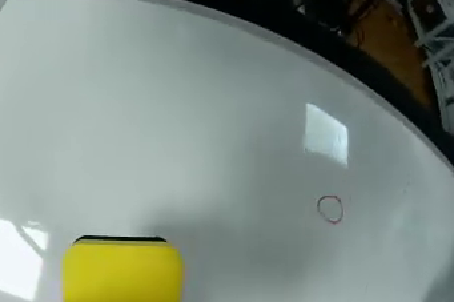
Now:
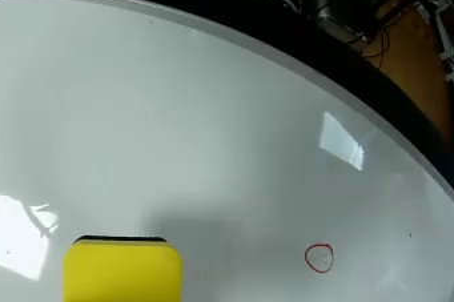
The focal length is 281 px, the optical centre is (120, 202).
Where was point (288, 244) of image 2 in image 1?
[304, 197]
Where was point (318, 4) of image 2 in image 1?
[294, 3]
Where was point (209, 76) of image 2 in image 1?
[213, 53]
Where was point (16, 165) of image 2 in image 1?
[39, 141]
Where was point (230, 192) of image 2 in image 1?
[246, 151]
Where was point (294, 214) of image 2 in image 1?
[305, 170]
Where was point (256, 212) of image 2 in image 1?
[271, 169]
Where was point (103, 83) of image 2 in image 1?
[119, 62]
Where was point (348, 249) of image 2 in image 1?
[357, 201]
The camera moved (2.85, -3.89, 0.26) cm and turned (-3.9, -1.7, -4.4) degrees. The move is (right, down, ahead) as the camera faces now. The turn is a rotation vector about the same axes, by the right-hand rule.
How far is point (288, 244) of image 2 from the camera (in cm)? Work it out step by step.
Same point in image 1: (304, 197)
Lens distortion: too large to triangulate
Estimated depth ≈ 19.5 cm
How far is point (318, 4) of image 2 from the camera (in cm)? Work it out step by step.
Same point in image 1: (294, 3)
Lens distortion: too large to triangulate
Estimated depth ≈ 61.6 cm
